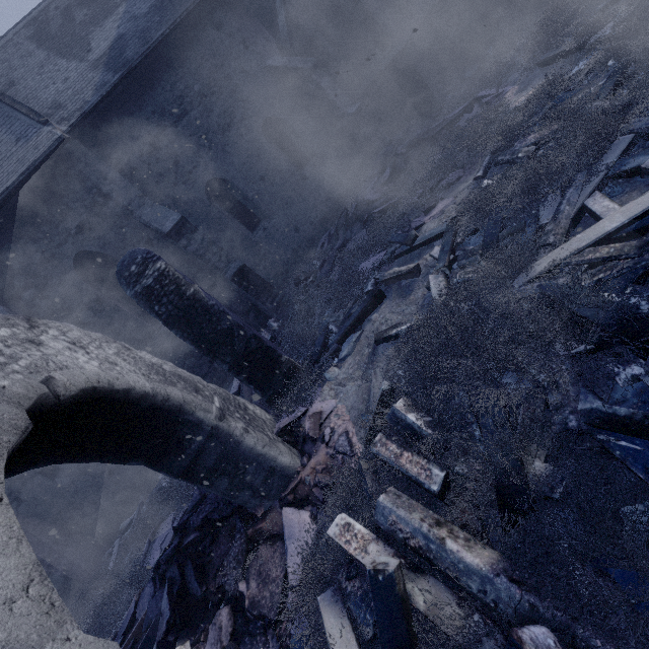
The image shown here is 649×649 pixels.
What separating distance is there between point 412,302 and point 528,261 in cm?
183

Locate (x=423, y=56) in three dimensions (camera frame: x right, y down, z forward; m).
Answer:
(2.96, -8.03, 9.71)

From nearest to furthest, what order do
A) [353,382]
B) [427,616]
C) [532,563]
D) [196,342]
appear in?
[532,563] → [427,616] → [353,382] → [196,342]

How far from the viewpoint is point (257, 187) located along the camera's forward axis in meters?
10.7

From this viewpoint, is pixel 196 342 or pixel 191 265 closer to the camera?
pixel 196 342

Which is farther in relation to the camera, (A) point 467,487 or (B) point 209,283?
(B) point 209,283

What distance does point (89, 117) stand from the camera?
28.6 feet

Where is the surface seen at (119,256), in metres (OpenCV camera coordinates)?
(-5.64, -1.88, 8.91)

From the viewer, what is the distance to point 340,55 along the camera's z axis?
37.7ft

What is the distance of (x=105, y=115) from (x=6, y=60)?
475 cm

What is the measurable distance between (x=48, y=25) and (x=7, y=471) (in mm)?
14704

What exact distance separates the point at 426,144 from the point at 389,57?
3.18m

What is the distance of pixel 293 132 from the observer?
440 inches

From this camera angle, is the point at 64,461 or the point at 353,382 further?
the point at 353,382

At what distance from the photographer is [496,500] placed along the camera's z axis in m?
2.35

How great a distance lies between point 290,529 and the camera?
3893 millimetres

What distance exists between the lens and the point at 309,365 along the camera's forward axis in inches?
240

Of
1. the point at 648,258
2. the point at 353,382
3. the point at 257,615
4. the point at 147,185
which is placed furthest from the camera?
the point at 147,185

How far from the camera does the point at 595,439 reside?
86.5 inches

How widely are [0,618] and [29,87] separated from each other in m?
13.5

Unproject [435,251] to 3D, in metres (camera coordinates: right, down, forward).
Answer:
(1.81, -1.18, 5.30)

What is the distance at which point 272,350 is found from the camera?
5.97 meters

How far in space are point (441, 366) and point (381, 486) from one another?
1310 millimetres
